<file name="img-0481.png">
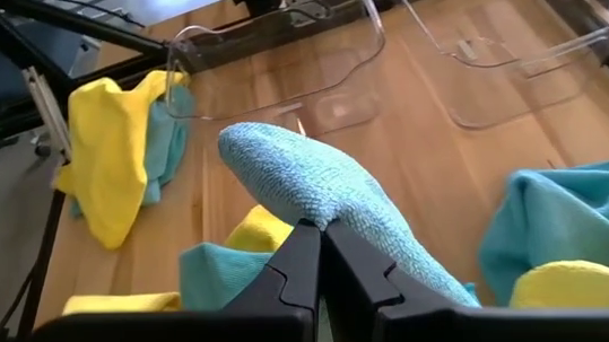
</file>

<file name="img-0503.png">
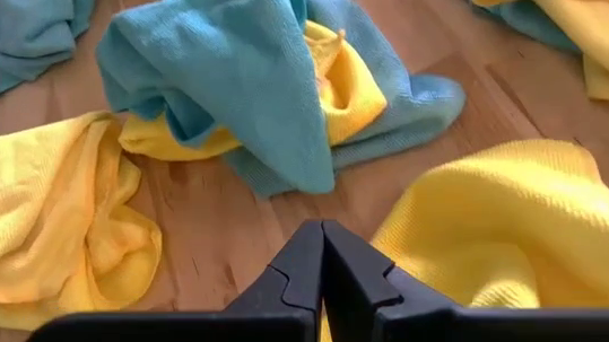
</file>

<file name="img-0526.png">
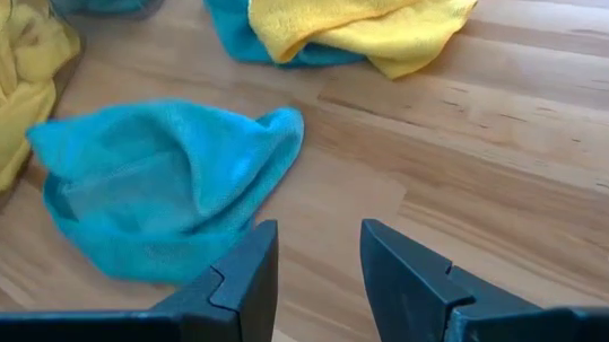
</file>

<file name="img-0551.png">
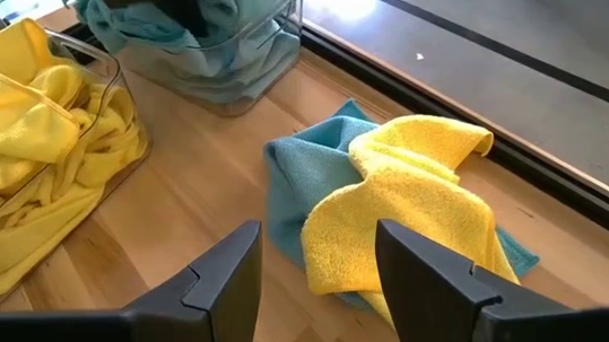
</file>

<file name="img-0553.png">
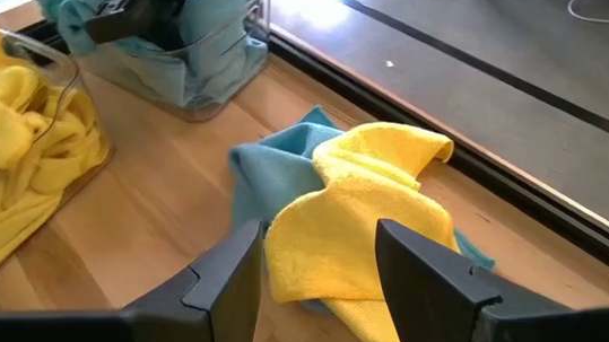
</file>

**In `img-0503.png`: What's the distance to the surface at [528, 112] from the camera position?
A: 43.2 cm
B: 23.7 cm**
B: 23.7 cm

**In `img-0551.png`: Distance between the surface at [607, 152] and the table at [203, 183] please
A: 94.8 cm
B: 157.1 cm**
B: 157.1 cm

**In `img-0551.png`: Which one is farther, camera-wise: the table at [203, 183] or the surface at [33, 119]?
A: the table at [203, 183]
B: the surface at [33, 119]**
A: the table at [203, 183]

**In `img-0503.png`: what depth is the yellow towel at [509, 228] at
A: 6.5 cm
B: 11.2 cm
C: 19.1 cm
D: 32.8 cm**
C: 19.1 cm

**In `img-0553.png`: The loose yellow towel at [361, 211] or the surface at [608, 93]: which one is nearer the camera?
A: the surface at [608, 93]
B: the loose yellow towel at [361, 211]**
B: the loose yellow towel at [361, 211]

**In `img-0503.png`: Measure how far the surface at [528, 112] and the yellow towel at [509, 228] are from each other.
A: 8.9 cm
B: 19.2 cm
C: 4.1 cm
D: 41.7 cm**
A: 8.9 cm

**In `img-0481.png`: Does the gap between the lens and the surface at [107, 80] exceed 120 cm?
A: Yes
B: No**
B: No

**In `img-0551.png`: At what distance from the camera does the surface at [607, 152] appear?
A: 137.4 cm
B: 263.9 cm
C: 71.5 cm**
A: 137.4 cm

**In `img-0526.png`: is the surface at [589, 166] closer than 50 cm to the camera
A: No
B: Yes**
B: Yes

